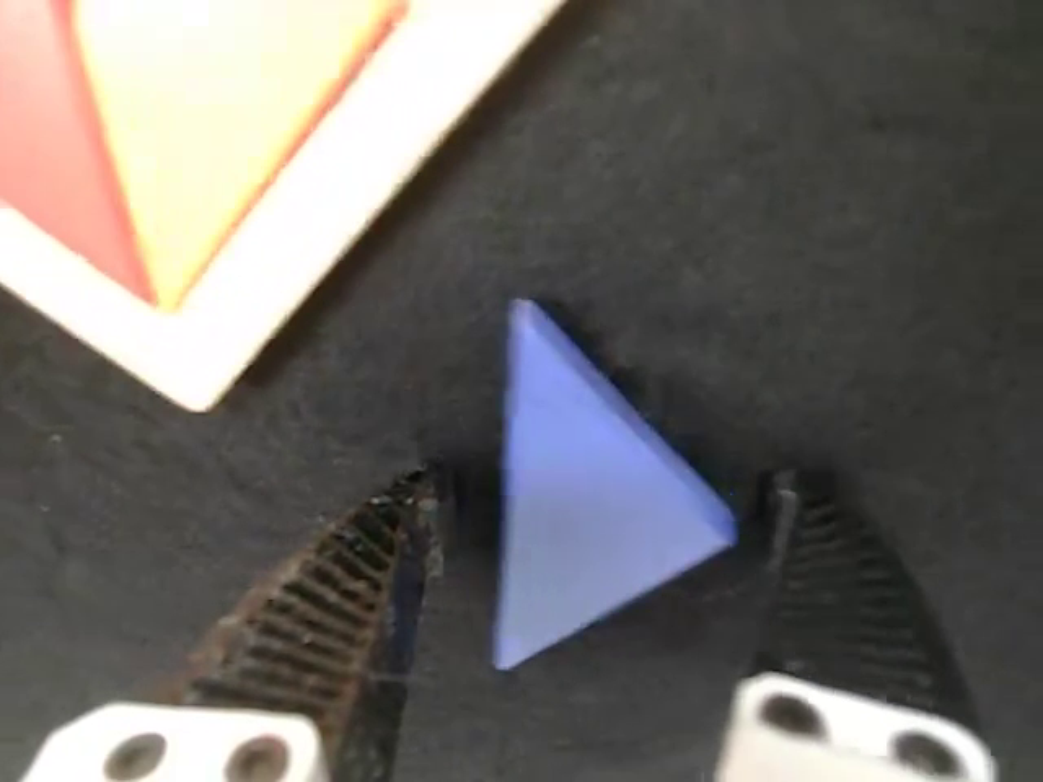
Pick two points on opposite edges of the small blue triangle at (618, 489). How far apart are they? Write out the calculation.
Actual size ~ 3.1 cm
Opposite edges: (505, 484), (715, 495)
Size in the image = sqrt((715 - 505)**2 + (495 - 484)**2) = 210 px
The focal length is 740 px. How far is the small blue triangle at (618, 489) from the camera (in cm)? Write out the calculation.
Distance = focal length * actual size / size in the image = 740 * 3.1 / 210 = 10.9 cm
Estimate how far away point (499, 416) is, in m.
0.11
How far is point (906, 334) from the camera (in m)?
0.10
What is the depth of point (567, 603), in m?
0.11
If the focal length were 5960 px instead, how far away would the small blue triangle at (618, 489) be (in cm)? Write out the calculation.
Distance = focal length * actual size / size in the image = 5960 * 3.1 / 210 = 88.0 cm
